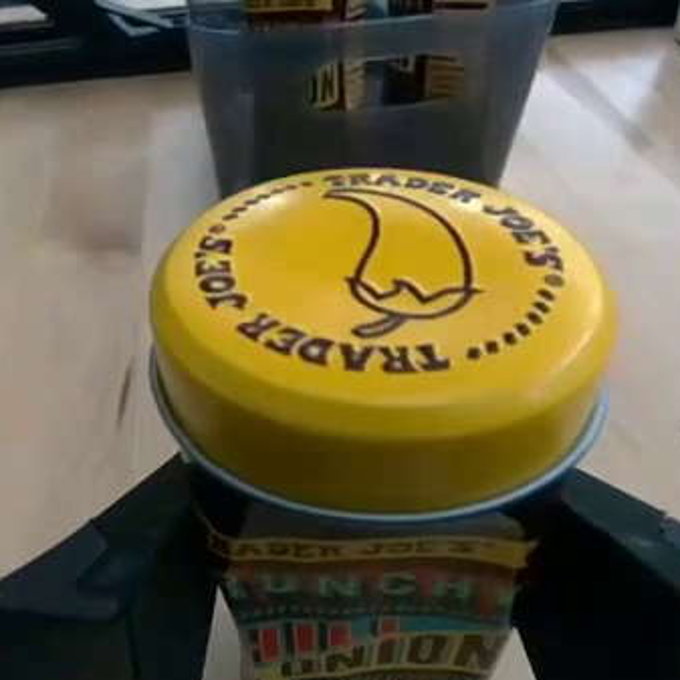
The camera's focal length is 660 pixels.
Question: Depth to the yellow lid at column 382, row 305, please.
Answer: It's roughly 6.1 cm from the lens.

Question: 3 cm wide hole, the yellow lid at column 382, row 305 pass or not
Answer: No

